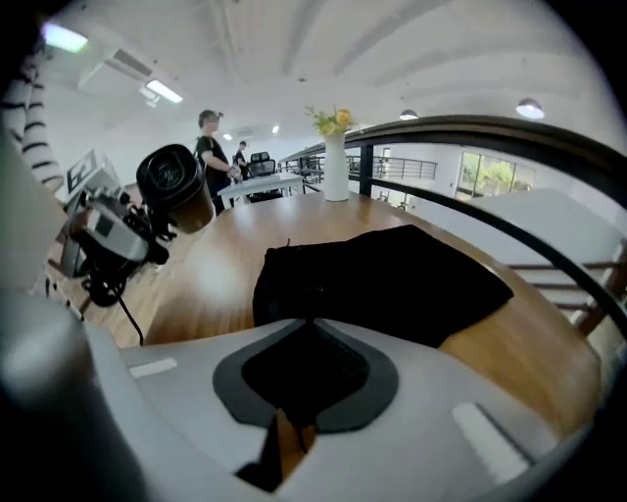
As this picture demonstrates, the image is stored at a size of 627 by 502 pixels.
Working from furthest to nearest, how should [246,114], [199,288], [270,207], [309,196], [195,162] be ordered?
[246,114], [309,196], [270,207], [199,288], [195,162]

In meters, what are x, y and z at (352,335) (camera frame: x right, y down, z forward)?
(0.025, 0.052, 0.078)

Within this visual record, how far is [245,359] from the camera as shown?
0.178 ft

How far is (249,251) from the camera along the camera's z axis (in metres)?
0.29

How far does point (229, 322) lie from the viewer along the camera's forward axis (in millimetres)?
155

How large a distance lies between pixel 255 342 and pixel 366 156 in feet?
2.57

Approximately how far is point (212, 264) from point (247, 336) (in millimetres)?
246

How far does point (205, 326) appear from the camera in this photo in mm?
148

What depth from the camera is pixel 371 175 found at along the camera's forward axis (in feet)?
2.15

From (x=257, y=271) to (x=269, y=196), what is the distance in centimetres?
251.6

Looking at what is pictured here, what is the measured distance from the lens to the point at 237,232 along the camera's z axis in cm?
37.9

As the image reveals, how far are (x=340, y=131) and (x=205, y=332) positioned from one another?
1.971 ft

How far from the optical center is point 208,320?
156 millimetres

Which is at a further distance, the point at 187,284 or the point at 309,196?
the point at 309,196

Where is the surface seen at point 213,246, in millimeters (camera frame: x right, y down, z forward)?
(-239, -2, 327)

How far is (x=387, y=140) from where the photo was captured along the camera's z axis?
0.47 metres

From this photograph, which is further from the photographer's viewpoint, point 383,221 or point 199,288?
point 383,221
